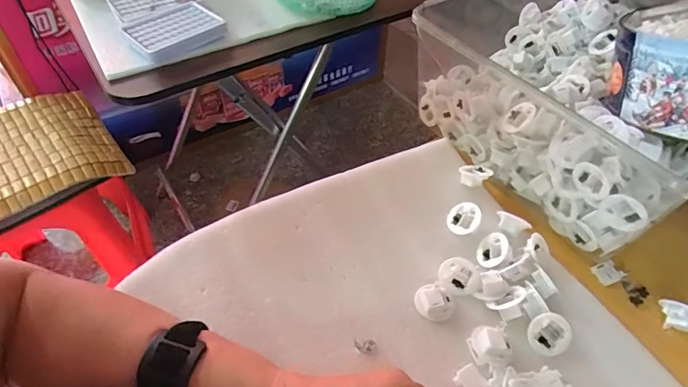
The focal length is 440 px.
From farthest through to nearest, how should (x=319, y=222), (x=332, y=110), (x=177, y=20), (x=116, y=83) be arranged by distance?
(x=332, y=110) > (x=177, y=20) > (x=116, y=83) > (x=319, y=222)

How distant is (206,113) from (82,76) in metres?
0.41

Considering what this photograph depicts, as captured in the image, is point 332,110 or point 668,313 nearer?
point 668,313

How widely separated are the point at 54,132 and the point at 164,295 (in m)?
0.70

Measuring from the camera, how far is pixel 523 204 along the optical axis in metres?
0.46

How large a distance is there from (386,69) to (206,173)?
0.92m

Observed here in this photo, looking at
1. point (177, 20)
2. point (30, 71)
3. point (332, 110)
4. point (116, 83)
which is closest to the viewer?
point (116, 83)

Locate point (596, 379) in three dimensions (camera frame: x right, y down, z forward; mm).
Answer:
(193, 142, 344)

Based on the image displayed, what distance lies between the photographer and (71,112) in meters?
0.94

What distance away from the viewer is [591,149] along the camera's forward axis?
376 millimetres

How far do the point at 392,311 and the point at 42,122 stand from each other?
0.88m

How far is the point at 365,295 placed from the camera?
0.38m

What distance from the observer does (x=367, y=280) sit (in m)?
0.39

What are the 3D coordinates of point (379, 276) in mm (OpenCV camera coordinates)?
(32, 73, 395)

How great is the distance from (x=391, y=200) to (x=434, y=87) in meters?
0.15

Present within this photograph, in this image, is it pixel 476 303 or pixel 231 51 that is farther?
pixel 231 51

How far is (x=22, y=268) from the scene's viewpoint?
12.81 inches

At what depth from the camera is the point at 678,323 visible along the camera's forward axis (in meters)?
0.37

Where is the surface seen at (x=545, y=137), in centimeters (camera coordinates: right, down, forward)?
(18.4, -5.1, 40.8)

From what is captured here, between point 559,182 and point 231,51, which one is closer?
point 559,182

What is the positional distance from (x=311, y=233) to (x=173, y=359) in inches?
6.37

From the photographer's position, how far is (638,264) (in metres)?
0.42

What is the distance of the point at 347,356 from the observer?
348 millimetres
